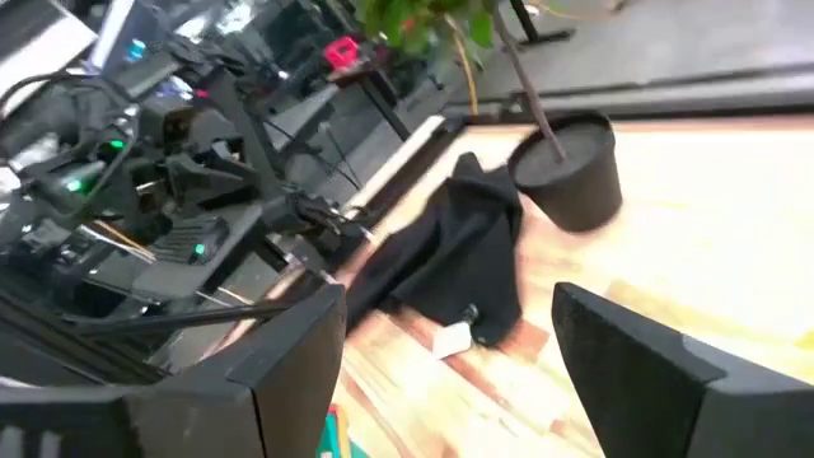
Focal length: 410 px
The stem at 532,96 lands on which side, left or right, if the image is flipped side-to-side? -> Left.
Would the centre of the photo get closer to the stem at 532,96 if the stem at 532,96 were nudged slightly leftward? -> Yes.
